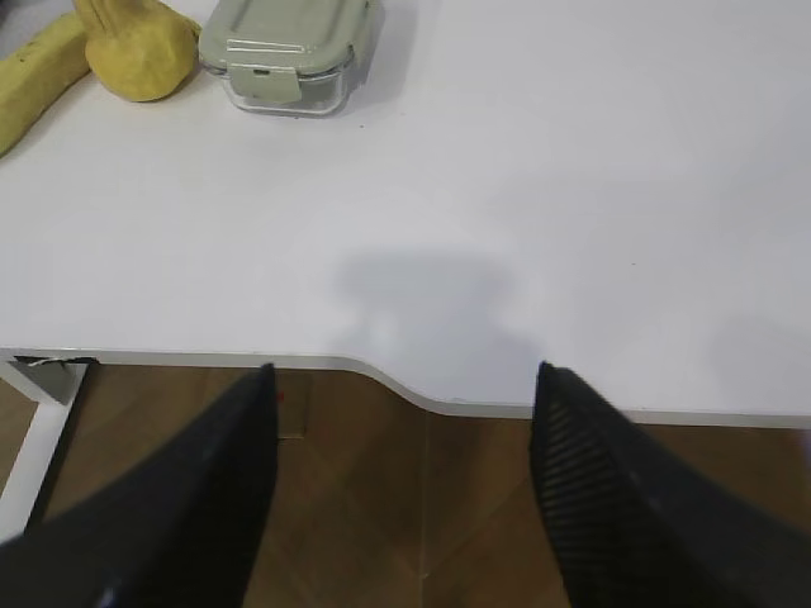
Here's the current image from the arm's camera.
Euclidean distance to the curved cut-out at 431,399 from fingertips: 20.5 centimeters.
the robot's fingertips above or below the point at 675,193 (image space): Below.
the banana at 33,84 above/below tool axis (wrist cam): Up: 1.7 centimeters.
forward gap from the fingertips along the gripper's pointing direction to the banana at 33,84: 36.4 centimeters.
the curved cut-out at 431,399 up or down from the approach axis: Down.
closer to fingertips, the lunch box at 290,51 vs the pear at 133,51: The lunch box.
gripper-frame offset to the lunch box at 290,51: Left: 6.4 centimeters, up: 4.2 centimeters, forward: 31.9 centimeters.
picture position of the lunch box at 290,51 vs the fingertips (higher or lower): Higher.
